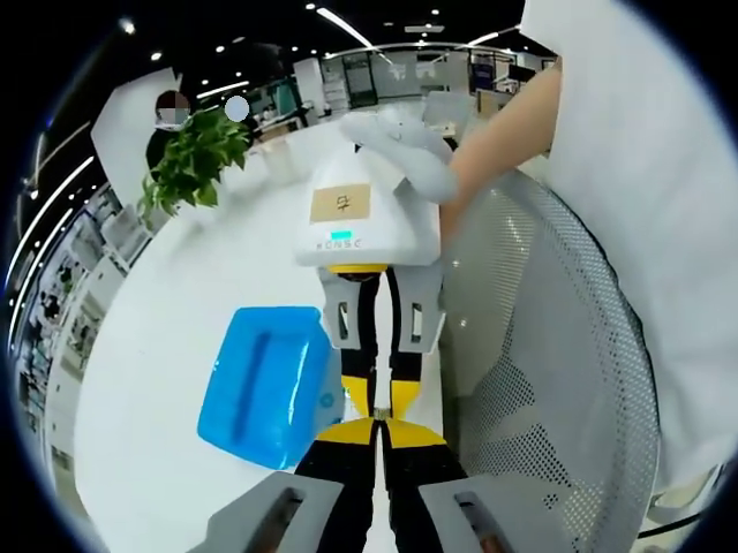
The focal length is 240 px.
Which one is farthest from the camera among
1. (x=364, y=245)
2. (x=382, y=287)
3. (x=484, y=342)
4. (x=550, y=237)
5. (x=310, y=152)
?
(x=310, y=152)

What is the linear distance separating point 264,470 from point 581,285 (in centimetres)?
34.9

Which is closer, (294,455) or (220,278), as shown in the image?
(294,455)

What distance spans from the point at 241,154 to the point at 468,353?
0.731m

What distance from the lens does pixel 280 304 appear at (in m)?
0.336

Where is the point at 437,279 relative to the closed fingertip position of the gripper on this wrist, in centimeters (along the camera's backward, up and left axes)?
(-3.2, 7.1, -3.1)

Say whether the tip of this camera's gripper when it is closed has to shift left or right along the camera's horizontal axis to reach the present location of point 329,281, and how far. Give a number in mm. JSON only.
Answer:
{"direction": "left", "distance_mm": 40}

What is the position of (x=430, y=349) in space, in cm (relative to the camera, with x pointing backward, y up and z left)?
(-15.9, -3.3, -3.2)

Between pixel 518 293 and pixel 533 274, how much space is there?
0.086 ft

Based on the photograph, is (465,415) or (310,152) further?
(310,152)

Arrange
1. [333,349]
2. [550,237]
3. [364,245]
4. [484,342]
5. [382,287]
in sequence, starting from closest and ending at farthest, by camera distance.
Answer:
[364,245] → [550,237] → [484,342] → [333,349] → [382,287]

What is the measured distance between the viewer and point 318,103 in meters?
3.748

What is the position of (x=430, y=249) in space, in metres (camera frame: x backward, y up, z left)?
(-0.111, 0.024, -0.023)

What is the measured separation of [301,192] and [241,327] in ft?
1.411

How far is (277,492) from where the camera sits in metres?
0.047

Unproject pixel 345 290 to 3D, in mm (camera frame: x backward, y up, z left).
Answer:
(-161, 6, 25)

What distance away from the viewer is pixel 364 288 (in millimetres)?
163

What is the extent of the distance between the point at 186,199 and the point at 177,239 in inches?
10.19

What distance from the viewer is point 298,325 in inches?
10.72

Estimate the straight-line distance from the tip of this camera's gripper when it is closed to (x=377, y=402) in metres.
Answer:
0.126

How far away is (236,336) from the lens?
25.5 cm

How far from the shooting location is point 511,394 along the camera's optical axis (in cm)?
19.3

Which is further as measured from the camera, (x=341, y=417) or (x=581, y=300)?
(x=341, y=417)

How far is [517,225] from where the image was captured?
21.7 centimetres

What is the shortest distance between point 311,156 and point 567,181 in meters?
0.871

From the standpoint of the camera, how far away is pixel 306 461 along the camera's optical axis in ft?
0.212

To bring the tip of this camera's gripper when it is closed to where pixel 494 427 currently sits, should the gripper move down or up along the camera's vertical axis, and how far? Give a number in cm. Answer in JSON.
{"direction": "down", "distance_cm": 6.1}
